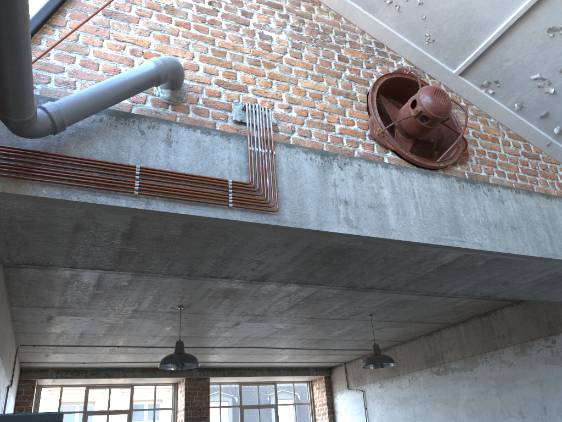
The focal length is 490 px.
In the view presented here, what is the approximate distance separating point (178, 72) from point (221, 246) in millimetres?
1205

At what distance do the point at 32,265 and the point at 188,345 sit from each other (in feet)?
17.7

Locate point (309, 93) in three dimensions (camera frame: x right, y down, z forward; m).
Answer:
(0.23, -0.96, 3.97)

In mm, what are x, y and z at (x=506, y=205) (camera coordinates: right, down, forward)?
(1949, -45, 4211)

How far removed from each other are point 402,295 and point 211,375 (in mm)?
5767

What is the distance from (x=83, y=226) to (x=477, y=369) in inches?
276

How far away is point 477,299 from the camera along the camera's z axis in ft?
23.3

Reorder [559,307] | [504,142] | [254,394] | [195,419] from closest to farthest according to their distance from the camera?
[504,142]
[559,307]
[195,419]
[254,394]

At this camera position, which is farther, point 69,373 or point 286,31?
point 69,373

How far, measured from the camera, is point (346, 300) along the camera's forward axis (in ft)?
21.7

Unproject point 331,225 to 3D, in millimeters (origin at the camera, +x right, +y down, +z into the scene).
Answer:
(348, 100, 3334)

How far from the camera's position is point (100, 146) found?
9.46 feet

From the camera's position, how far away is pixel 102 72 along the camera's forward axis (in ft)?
10.6

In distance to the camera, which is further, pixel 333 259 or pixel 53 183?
pixel 333 259

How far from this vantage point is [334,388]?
1172 centimetres

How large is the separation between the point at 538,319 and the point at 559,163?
2908 mm

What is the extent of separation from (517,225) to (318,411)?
926cm

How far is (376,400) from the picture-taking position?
10153mm

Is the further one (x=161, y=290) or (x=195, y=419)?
(x=195, y=419)

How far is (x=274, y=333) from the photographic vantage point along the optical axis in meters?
8.12

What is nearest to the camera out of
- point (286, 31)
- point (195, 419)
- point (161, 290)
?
point (286, 31)

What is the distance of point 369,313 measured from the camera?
7.37 meters

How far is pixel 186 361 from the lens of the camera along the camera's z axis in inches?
230
